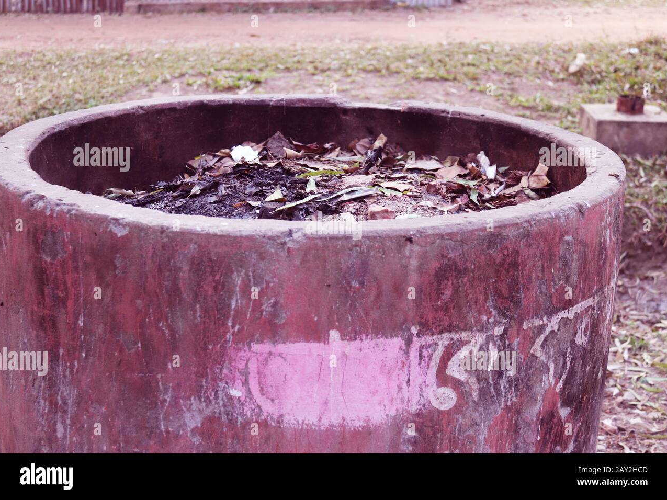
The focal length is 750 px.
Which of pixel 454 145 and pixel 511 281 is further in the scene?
pixel 454 145

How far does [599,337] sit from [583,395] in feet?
0.55

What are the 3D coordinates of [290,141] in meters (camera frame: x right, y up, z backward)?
(-0.18, 0.45, -3.12)

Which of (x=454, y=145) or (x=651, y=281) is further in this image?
(x=651, y=281)

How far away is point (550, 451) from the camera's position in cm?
200

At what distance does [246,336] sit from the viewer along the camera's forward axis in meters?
1.68

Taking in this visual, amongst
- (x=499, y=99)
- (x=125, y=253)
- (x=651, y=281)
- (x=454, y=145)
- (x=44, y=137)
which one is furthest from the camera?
(x=499, y=99)

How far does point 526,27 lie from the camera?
9.11 metres

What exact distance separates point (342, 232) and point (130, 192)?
3.94ft

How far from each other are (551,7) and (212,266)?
33.8 feet

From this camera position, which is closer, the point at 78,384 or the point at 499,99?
the point at 78,384

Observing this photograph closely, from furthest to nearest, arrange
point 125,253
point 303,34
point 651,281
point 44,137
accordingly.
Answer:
point 303,34
point 651,281
point 44,137
point 125,253

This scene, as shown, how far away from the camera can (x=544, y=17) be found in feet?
32.7

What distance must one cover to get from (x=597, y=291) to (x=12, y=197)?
1.53 metres

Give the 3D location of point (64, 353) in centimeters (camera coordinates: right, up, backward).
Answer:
(-65, -25, -182)

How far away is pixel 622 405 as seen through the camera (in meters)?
3.50

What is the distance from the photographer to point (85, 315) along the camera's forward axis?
176 centimetres

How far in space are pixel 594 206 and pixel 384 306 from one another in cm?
66

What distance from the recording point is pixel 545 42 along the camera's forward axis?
316 inches

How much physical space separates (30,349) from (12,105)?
15.9 ft

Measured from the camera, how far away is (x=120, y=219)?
5.54 feet

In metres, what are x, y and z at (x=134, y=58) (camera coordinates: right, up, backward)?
(-1.91, 1.83, -7.21)

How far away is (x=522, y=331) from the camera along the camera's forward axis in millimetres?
1818
